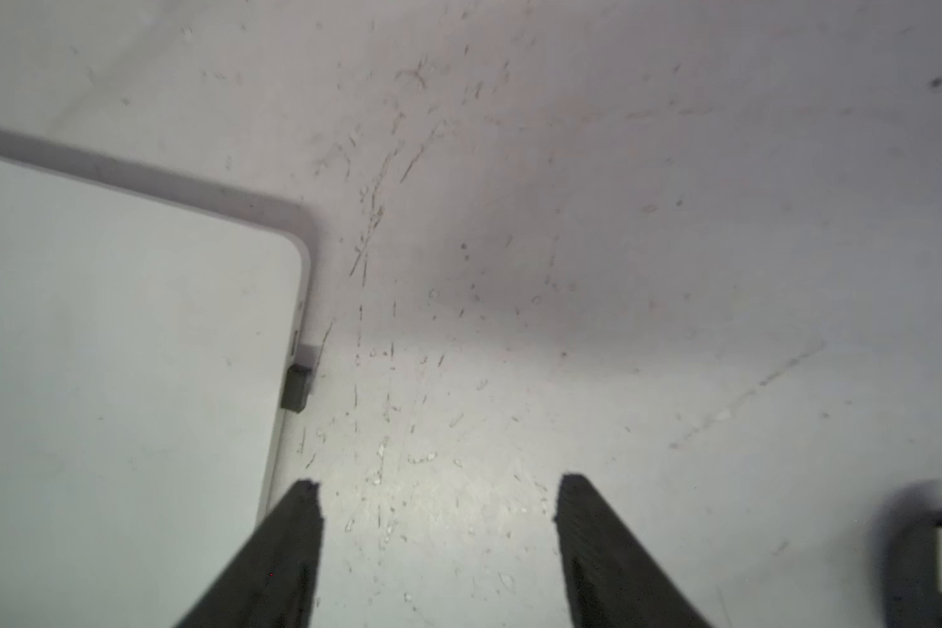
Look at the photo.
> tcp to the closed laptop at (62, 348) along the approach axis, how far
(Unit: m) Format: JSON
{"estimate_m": 0.06}
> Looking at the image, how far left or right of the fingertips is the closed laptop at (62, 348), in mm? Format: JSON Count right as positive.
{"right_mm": -136}
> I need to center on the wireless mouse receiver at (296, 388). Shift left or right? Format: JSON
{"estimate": "left"}
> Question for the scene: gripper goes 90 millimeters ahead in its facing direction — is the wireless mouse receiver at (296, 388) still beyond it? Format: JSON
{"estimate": false}
